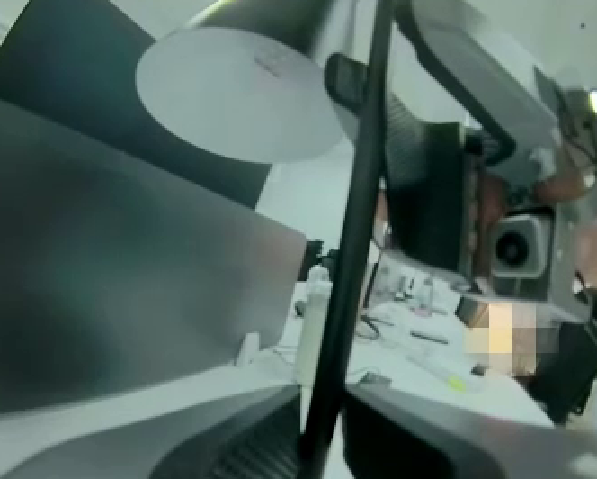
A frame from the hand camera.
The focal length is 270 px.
Which is more close to camera, point (191, 330) or point (436, 240)?
A) point (436, 240)
B) point (191, 330)

A)

Is point (536, 290) farther from the camera than point (414, 171)?
A) Yes
B) No

B)

What's the depth to point (430, 65)?
A) 18 centimeters
B) 40 centimeters
C) 8 centimeters
D) 4 centimeters

C)

I'd like to know the distance between point (430, 65) and point (160, 161).
A) 47 centimeters
B) 133 centimeters
C) 79 centimeters

A)

What's the camera depth reading for point (160, 161)?
A) 44 centimeters
B) 142 centimeters
C) 79 centimeters
D) 255 centimeters

A)

What's the as-the-crow-flies distance from point (414, 171) to point (536, 290)?
A) 4 centimeters
B) 2 centimeters
C) 9 centimeters
D) 19 centimeters

C)

